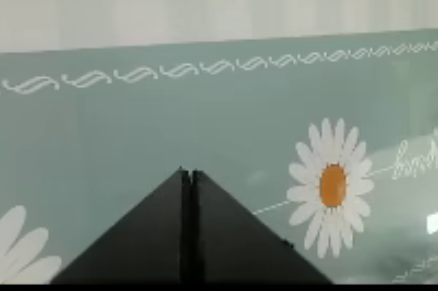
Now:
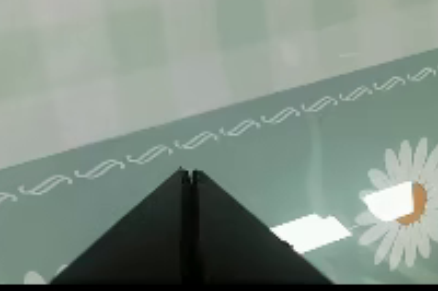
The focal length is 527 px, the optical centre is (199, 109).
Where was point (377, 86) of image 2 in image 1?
[301, 58]
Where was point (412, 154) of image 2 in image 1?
[333, 133]
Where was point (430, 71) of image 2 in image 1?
[343, 54]
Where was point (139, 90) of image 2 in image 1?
[78, 4]
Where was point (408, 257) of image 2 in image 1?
[334, 244]
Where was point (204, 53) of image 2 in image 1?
out of view
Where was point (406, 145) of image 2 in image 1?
[326, 123]
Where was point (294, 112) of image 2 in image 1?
[229, 66]
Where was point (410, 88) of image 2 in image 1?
[328, 67]
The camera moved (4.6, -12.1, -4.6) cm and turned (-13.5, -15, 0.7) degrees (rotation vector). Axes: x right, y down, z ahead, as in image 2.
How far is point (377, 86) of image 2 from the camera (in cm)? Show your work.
Match in image 1: (301, 58)
Lens distortion: small
Without the rotation = (301, 58) rotated by (13.5, 15, -0.7) degrees = (465, -87)
Disparity in y = -87 − 86 = -173 px
Pixels from centre = -87 − 109 = -196 px
Depth = (focal length × move down − pixels from centre × move ahead) ÷ disparity = (527 × (-12.1) − (-196) × (-4.6)) ÷ (-173) = (-6376.7 − 901.6) ÷ (-173) = -7278.3 ÷ (-173) = 42.1 cm
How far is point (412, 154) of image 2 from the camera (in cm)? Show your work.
Match in image 1: (333, 133)
Lens distortion: small
Without the rotation = (333, 133) rotated by (13.5, 15, -0.7) degrees = (499, 0)
Disparity in y = 0 − 154 = -154 px
Pixels from centre = 0 − 109 = -109 px
Depth = (focal length × move down − pixels from centre × move ahead) ÷ disparity = (527 × (-12.1) − (-109) × (-4.6)) ÷ (-154) = (-6376.7 − 501.4) ÷ (-154) = -6878.1 ÷ (-154) = 44.7 cm
